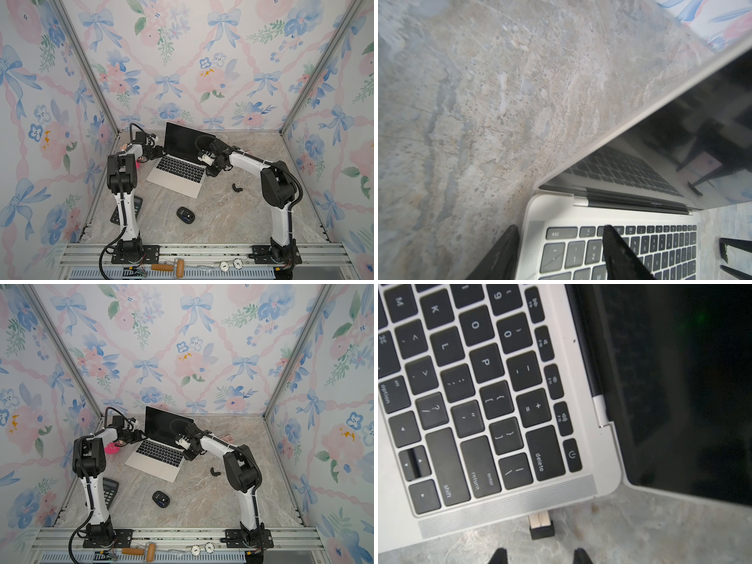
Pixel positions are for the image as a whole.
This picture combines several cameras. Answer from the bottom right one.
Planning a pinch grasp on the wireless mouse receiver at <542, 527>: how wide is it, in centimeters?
1.4 centimeters
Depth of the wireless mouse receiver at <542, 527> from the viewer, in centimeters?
12.4 centimeters
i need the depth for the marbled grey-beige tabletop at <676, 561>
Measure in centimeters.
12.5 centimeters
